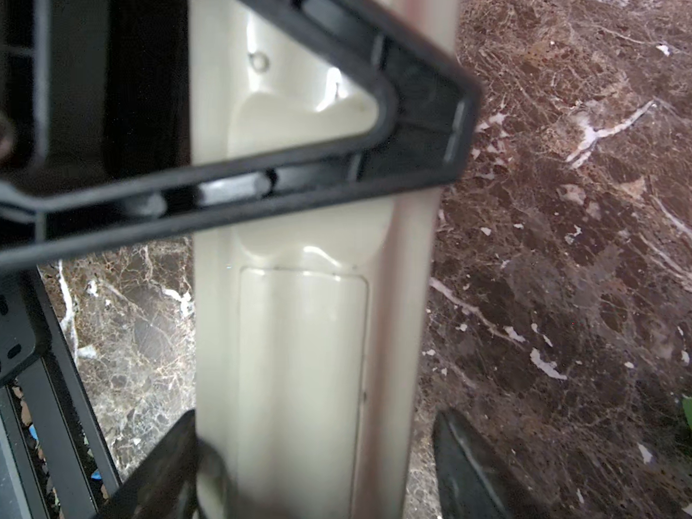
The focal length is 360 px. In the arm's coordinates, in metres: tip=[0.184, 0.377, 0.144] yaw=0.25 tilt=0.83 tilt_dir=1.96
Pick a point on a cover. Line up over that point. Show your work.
Cover: at (303, 379)
Spot straight below the gripper: (314, 429)
Gap right in the picture ≈ 0.003 m
Gap up in the picture ≈ 0.013 m
Picture right, in the arm's axes = (cos(yaw), sin(yaw)) = (cos(0.25), sin(0.25)) = (0.969, 0.247)
Picture up, in the arm's axes = (-sin(yaw), cos(yaw)) = (-0.247, 0.969)
Move = gap right · picture right + gap up · picture up = 0.003 · (0.969, 0.247) + 0.013 · (-0.247, 0.969) = (0.000, 0.013) m
Goal = tip + move = (0.184, 0.377) + (0.000, 0.013) = (0.184, 0.390) m
Distance to move = √(0.000² + 0.013²) = 0.013 m
Lined up already (within 0.02 m)? 0.013 < 0.02, so yes
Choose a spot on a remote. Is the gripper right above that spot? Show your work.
Remote: at (310, 249)
Spot straight below the gripper: (314, 429)
Gap right in the picture ≈ 0.006 m
Gap up in the picture ≈ 0.033 m
Picture right, in the arm's axes = (cos(yaw), sin(yaw)) = (cos(0.25), sin(0.25)) = (0.969, 0.247)
Picture up, in the arm's axes = (-sin(yaw), cos(yaw)) = (-0.247, 0.969)
Move = gap right · picture right + gap up · picture up = 0.006 · (0.969, 0.247) + 0.033 · (-0.247, 0.969) = (-0.002, 0.033) m
Goal = tip + move = (0.184, 0.377) + (-0.002, 0.033) = (0.182, 0.410) m
Distance to move = √((-0.002)² + 0.033²) = 0.033 m
Lined up (within 0.02 m)? 0.033 ≥ 0.02, so no
